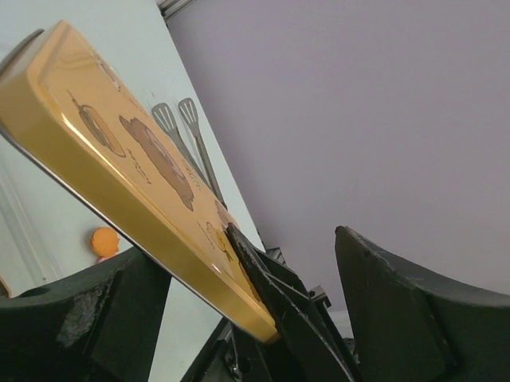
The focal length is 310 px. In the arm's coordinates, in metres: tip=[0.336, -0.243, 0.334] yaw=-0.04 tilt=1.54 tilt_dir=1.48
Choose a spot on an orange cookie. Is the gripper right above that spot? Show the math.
Orange cookie: at (105, 239)
Going straight down, the gripper lands: left of the picture
Error right in the picture ~ 0.105 m
Error up in the picture ~ 0.129 m
Picture right, in the arm's axes = (cos(yaw), sin(yaw)) = (cos(-0.04), sin(-0.04)) = (0.999, -0.040)
Picture up, in the arm's axes = (-sin(yaw), cos(yaw)) = (0.040, 0.999)
Move = error right * picture right + error up * picture up = 0.105 * (0.999, -0.040) + 0.129 * (0.040, 0.999) = (0.110, 0.125) m
Goal = tip + move = (0.336, -0.243) + (0.110, 0.125) = (0.446, -0.118) m
Length of the move = sqrt(0.110**2 + 0.125**2) = 0.167 m
Lined up (within 0.02 m)? 0.167 >= 0.02, so no
